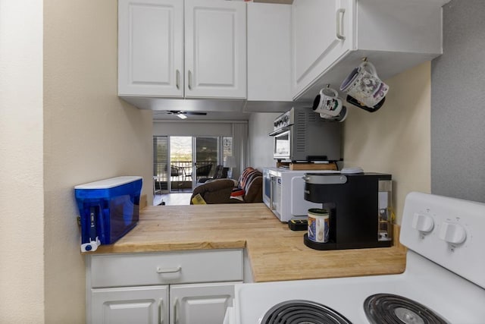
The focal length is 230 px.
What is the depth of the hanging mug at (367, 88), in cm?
85.9
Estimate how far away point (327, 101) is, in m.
1.119
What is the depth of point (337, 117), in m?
1.215
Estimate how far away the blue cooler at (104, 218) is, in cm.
98.7
